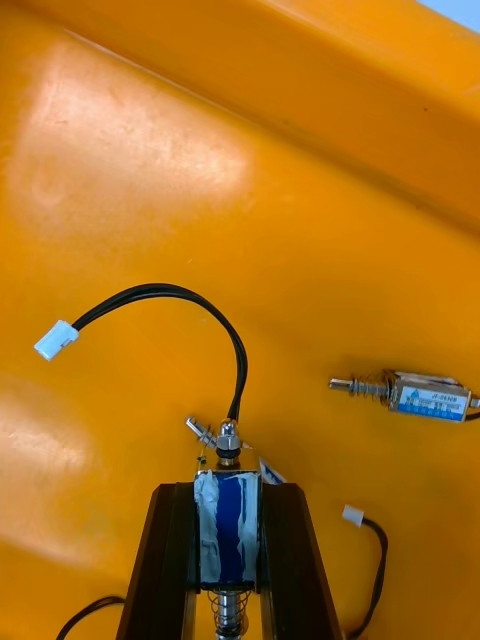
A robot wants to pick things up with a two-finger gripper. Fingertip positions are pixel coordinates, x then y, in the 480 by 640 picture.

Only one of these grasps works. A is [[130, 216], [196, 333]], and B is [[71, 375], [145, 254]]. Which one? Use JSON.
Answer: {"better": "B", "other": "misses"}

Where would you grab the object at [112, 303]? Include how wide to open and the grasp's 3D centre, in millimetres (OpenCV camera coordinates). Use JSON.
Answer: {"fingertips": [[94, 271], [128, 336]], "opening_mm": 28, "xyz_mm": [-46, -2, 152]}

